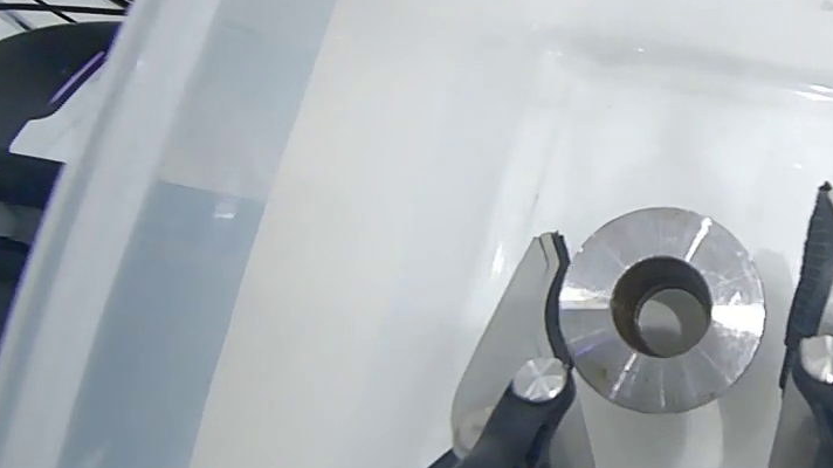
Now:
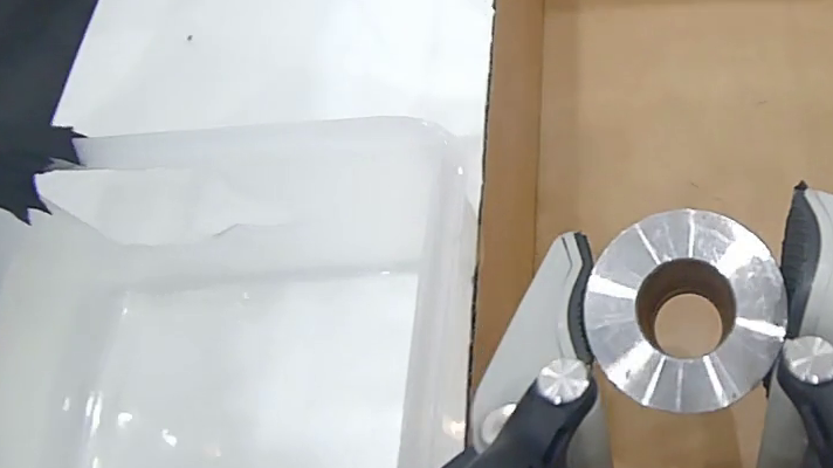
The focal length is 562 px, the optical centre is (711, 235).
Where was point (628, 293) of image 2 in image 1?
moved
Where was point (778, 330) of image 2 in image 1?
moved
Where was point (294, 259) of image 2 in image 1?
out of view
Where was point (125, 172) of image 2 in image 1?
out of view
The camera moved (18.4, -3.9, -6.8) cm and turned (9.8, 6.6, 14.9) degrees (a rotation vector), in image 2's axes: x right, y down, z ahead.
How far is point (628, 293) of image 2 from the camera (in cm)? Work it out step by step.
In image 1: it moved, so can't triangulate
Depth by eye ≈ 10.7 cm
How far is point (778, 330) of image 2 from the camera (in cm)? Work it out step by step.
In image 1: it moved, so can't triangulate
Depth by eye ≈ 10.7 cm
